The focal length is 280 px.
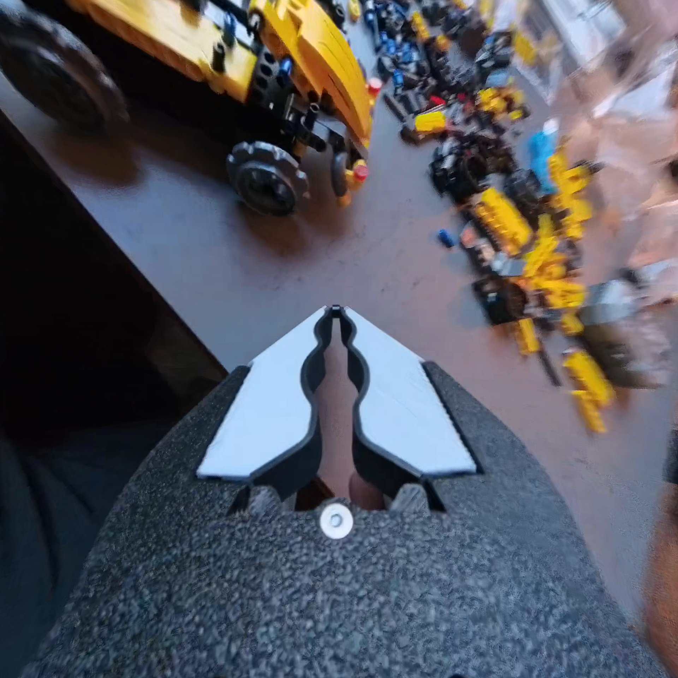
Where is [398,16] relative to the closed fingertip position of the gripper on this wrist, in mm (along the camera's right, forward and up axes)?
(48, 75, 243)

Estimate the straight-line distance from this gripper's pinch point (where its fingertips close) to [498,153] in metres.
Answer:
0.239

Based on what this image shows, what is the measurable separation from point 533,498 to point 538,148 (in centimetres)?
37.7

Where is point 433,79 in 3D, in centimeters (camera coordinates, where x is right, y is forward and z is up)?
(8.2, 24.5, 22.4)

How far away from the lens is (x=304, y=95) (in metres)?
0.133

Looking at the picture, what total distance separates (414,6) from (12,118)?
1.047ft

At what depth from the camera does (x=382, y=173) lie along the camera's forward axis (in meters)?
0.204

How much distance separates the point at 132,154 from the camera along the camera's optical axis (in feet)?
0.440

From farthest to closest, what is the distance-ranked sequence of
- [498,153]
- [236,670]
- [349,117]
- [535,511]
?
[498,153]
[349,117]
[535,511]
[236,670]

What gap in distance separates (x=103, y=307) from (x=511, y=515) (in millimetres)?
353

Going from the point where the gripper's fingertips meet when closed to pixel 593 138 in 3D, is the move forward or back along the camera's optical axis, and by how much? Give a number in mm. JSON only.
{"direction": "forward", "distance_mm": 236}

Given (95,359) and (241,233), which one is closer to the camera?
(241,233)

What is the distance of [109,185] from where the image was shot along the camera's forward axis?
0.420 feet

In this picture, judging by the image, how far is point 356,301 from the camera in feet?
0.579

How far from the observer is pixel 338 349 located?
166 mm

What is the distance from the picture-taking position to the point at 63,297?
0.235m

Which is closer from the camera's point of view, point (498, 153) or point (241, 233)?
point (241, 233)

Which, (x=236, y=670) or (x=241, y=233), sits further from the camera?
(x=241, y=233)

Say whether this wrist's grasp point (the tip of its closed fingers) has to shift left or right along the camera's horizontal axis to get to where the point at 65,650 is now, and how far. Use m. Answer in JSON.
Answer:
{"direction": "left", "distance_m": 0.038}

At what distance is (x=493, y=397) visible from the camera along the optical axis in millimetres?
214

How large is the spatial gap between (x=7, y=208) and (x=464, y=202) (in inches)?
13.38

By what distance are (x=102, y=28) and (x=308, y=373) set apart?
6.03 inches

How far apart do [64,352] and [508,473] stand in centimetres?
31.6

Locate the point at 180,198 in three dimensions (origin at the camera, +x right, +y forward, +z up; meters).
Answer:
(-0.078, 0.140, 0.069)

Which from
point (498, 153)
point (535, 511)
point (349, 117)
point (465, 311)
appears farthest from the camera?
point (498, 153)

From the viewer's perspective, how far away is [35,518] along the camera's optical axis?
0.577 feet

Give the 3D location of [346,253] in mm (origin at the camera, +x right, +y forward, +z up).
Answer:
(5, 179, 54)
